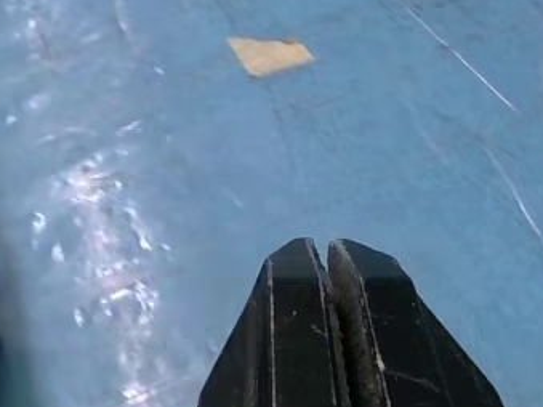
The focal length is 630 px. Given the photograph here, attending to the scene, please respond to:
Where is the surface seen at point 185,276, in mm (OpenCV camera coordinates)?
(-26, 22, 190)

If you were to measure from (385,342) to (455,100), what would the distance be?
17.3 centimetres

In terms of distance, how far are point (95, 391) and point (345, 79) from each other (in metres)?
0.141

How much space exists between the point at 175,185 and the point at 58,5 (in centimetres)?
13.1

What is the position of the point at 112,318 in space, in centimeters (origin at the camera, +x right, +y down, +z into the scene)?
(-4.6, 3.3, 18.2)

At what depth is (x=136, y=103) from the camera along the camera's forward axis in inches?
9.48

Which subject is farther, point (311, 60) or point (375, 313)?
point (311, 60)

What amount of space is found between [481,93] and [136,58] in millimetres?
135

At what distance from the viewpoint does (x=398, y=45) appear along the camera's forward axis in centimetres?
24.8

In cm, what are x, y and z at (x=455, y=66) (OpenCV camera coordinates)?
(6.8, -5.1, 23.7)

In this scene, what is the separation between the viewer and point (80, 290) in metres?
0.189

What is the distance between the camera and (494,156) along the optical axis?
209 mm

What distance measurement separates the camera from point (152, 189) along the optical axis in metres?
0.212

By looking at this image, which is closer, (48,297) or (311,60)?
(48,297)

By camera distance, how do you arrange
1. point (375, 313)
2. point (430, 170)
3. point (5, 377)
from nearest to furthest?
point (375, 313) < point (5, 377) < point (430, 170)

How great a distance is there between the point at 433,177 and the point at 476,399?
14.6 centimetres

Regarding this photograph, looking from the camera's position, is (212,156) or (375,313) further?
(212,156)

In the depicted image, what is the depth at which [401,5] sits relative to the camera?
0.263 m

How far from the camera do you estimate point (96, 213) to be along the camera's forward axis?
8.20 inches

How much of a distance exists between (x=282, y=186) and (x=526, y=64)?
4.10 inches

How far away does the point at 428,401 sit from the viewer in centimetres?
6.4

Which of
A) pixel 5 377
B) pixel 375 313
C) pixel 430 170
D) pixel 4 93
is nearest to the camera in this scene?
pixel 375 313

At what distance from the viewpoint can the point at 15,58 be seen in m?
0.265
